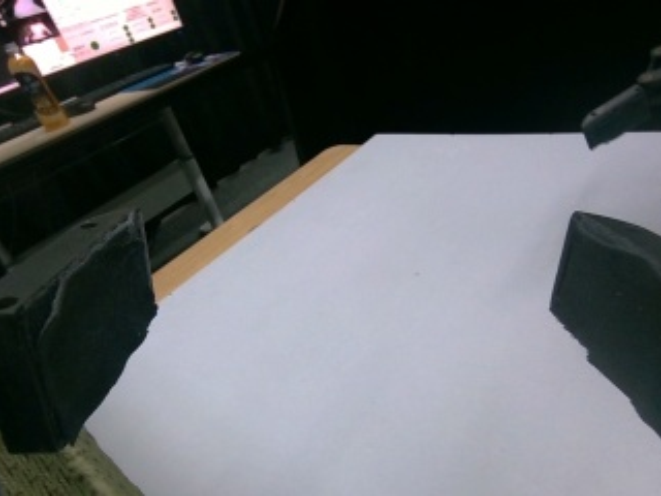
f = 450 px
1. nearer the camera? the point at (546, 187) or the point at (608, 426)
The point at (608, 426)
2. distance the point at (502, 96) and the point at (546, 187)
58.3 centimeters
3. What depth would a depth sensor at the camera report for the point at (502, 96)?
95.1 centimeters
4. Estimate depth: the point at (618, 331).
7.8 centimeters
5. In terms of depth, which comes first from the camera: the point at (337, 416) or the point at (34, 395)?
The point at (34, 395)
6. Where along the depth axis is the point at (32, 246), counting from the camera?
147.8 centimeters
